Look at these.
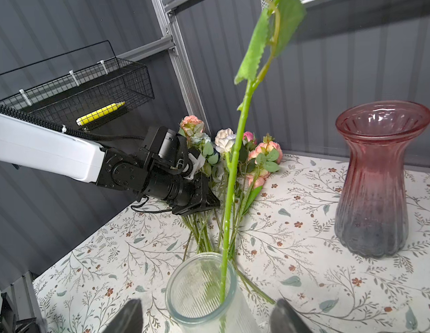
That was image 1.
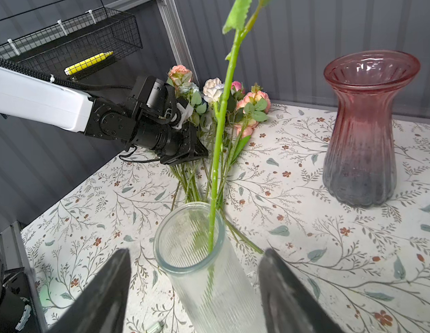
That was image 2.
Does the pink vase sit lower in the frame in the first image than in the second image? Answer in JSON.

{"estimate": "yes"}

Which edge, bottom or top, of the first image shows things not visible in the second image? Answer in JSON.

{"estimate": "top"}

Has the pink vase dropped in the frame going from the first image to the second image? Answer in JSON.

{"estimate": "no"}

